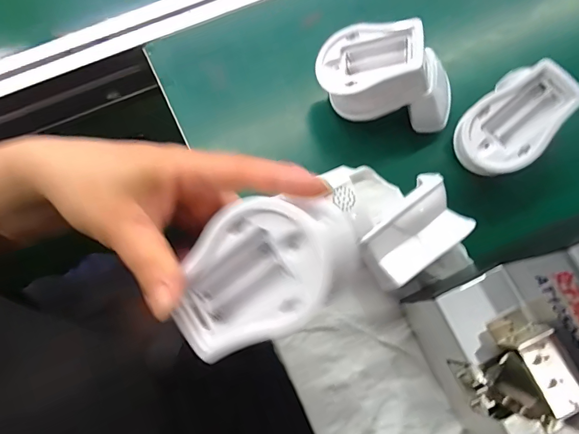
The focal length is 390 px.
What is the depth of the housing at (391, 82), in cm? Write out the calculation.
Edges: (315, 74), (447, 74)
True span ≈ 11.6 cm
Span in pixels = 447 - 315 = 132 px
Depth = focal length * true span / span in pixels = 390 * 11.6 / 132 = 34.3 cm
